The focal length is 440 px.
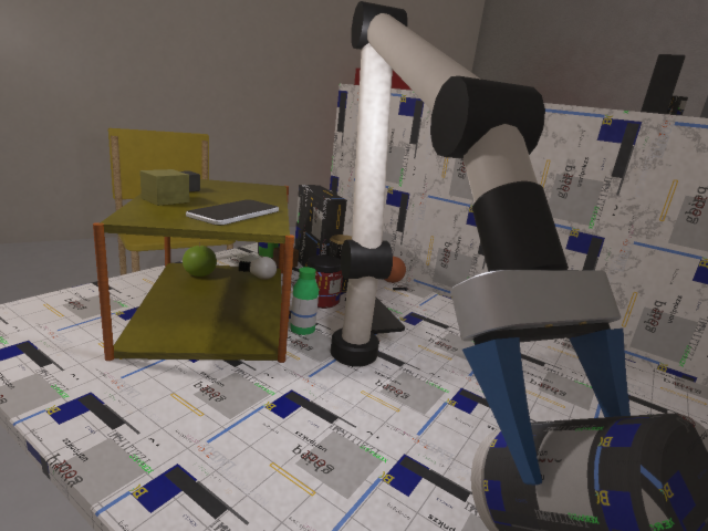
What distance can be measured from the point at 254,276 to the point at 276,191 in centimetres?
20.7

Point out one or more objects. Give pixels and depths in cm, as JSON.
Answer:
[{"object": "bulb", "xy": [259, 268], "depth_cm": 98.6}, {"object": "bottle", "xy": [304, 302], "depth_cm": 80.0}, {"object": "jar", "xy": [326, 279], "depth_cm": 90.9}, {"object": "phone", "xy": [231, 211], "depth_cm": 72.2}]

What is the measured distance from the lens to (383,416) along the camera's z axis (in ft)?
2.07

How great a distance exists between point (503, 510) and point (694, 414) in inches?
25.05

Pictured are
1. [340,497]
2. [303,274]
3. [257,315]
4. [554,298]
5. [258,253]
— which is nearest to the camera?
[554,298]

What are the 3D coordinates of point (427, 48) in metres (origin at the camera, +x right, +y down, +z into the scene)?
(0.078, -0.231, 0.472)

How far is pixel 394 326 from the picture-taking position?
877 millimetres

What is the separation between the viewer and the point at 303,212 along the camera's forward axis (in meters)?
1.13

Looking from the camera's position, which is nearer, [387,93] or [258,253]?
[387,93]

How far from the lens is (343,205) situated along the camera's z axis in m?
1.03

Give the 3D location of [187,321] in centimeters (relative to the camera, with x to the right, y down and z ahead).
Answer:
(-29.8, 10.0, 79.7)

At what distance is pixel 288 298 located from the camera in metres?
0.69

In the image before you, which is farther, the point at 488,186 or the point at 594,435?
the point at 488,186

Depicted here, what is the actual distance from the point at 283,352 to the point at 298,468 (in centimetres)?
22.6

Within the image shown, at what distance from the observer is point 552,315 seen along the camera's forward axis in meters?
0.29

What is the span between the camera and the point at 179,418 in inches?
22.88

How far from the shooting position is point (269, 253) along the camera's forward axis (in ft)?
3.85

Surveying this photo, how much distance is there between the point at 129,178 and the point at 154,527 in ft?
6.10
